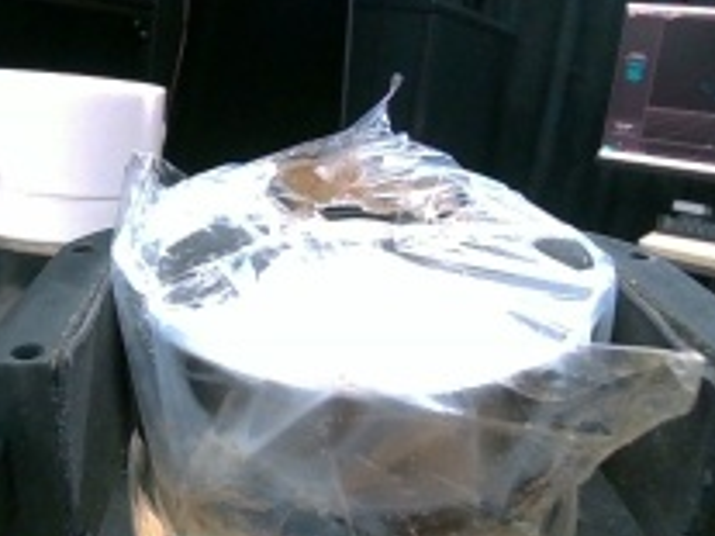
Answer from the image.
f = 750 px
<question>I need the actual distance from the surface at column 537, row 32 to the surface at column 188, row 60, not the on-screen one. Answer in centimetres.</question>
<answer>102.1 cm</answer>
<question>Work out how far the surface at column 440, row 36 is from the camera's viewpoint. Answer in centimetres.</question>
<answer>155.4 cm</answer>
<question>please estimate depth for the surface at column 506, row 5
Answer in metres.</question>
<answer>2.091 m</answer>
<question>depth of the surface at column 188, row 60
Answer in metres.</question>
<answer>1.515 m</answer>
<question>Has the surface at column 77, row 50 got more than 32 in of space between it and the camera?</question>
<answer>yep</answer>
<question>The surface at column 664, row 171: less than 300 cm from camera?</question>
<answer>yep</answer>
